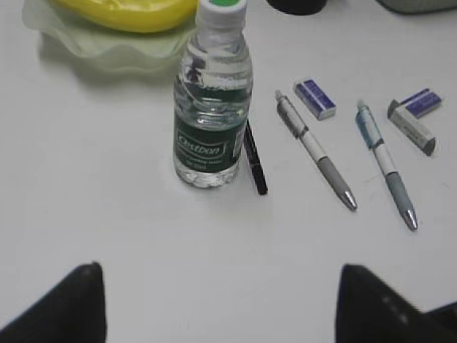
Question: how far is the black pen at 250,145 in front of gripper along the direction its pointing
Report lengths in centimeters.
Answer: 32.4 cm

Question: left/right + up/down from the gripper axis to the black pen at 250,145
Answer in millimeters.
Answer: Right 33 mm / down 66 mm

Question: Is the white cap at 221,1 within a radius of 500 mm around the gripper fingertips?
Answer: Yes

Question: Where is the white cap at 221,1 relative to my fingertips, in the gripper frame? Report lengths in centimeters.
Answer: Right 0.3 cm / up 6.1 cm / forward 22.0 cm

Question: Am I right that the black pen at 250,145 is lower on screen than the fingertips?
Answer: No

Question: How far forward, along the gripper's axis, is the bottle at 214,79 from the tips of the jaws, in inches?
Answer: 9.2 in

